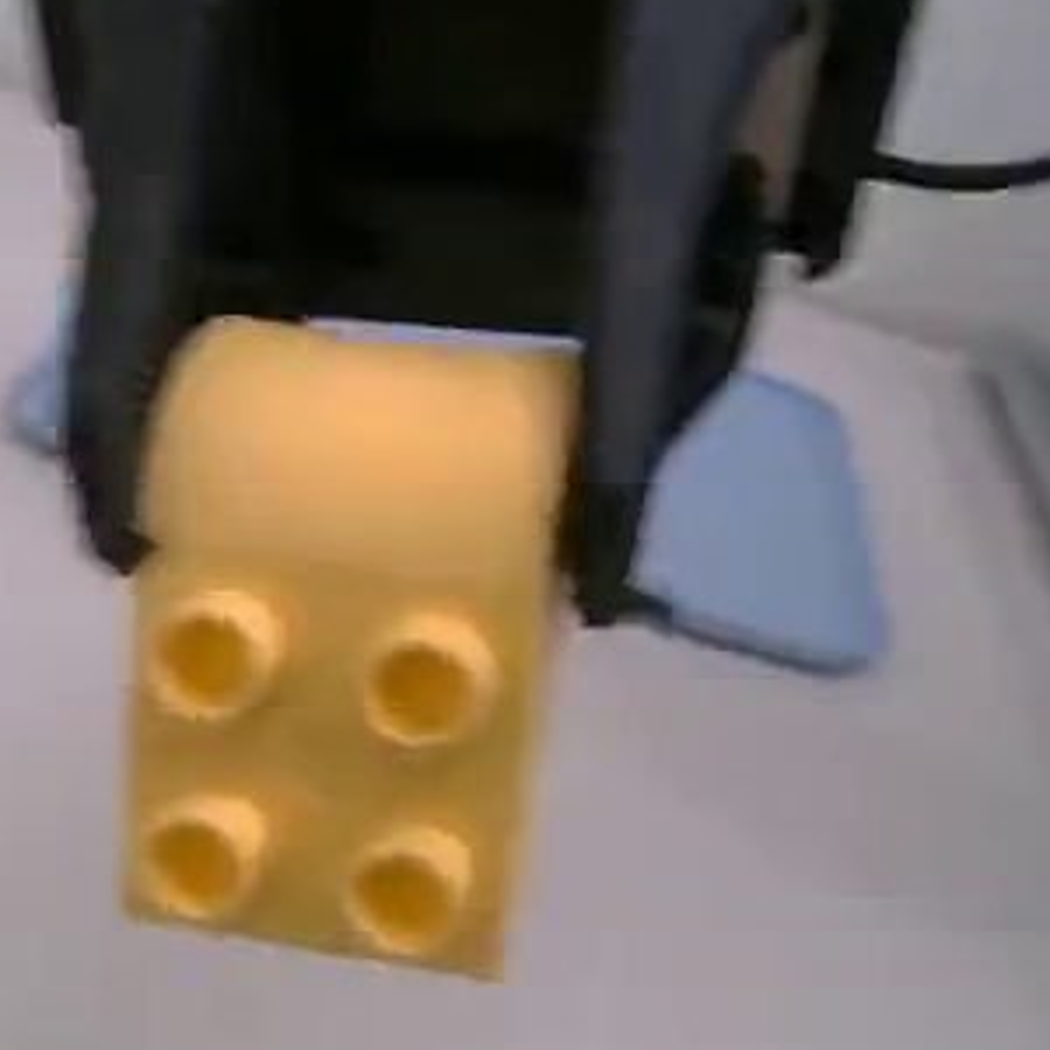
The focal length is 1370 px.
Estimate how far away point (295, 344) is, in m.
0.11
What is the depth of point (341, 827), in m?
0.10
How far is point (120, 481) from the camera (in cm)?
9.9
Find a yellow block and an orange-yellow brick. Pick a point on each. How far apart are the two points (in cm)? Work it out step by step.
Yellow block: pixel (341, 491), depth ≈ 9.9 cm
Orange-yellow brick: pixel (341, 792), depth ≈ 10.1 cm
Offset in the image plane ≈ 2.2 cm
Depth offset = 10.1 - 9.9 = 0.2 cm
Distance = sqrt(offset in the image plane^2 + depth offset^2) = sqrt(2.2^2 + 0.2^2) = 2.2 cm
